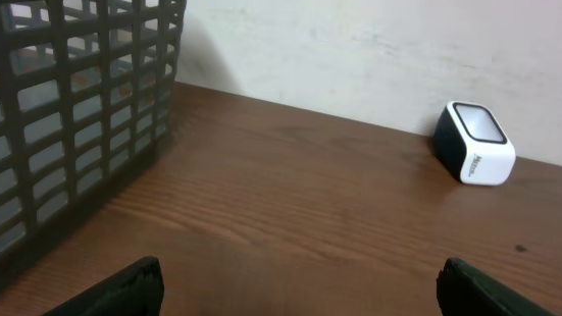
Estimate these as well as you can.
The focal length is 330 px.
[request] I want to know how far the spot at (272, 73) is from the camera. I need it in centimeters. Leave out the unit.
[reply] 59.5
[request] Tell me how far into the scene the spot at (298, 107) sits, measured from the camera. I need it in centimeters. Leave out the unit.
[reply] 62.1
[request] Which sits in front relative to the camera, the spot at (265, 200) or the spot at (99, 185)?
[reply] spot at (99, 185)
